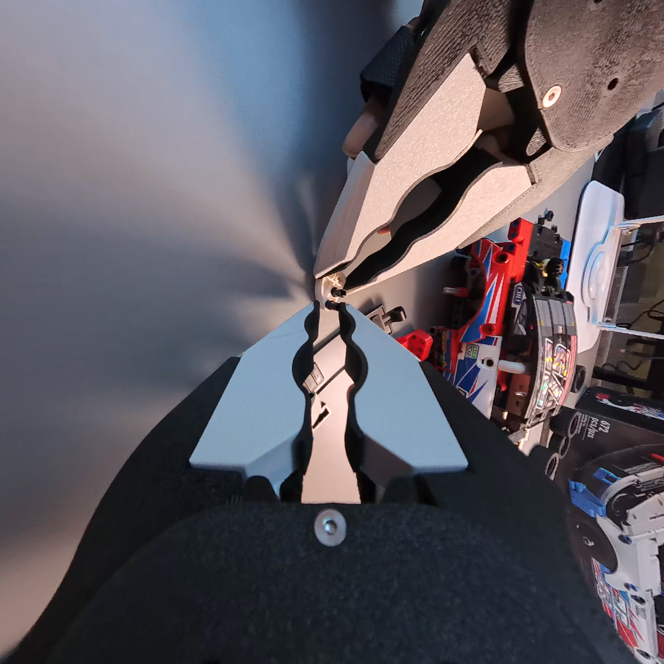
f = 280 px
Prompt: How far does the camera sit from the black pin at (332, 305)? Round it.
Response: 6 inches

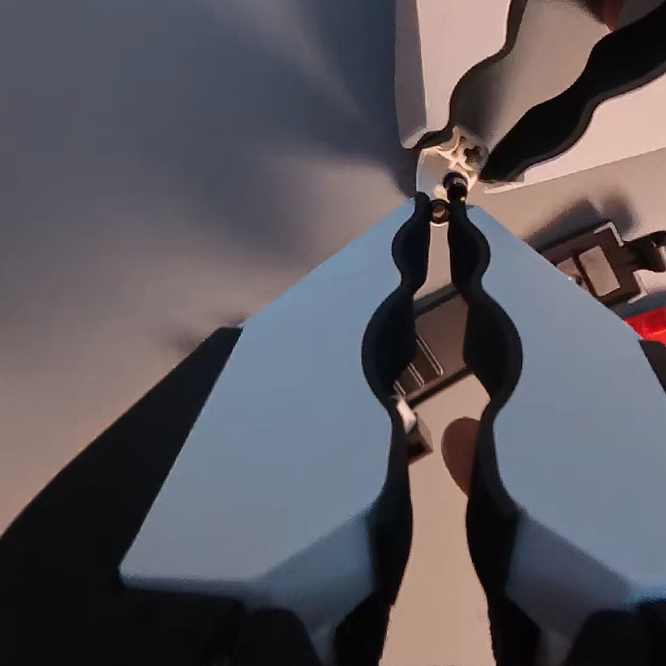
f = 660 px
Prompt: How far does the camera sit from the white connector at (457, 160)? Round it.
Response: 6 inches

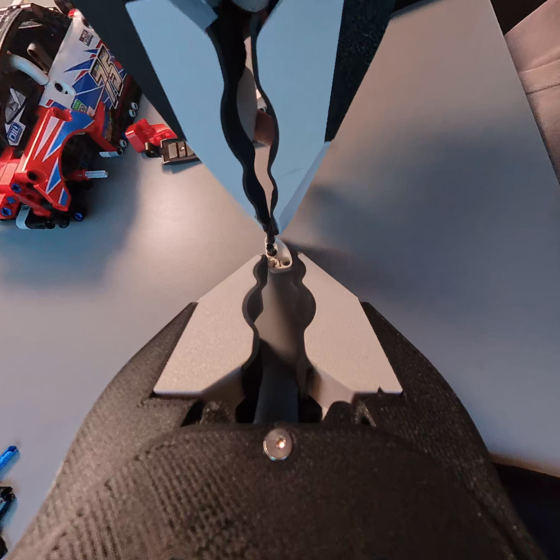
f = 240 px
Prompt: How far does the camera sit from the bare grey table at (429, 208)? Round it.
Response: 6 inches

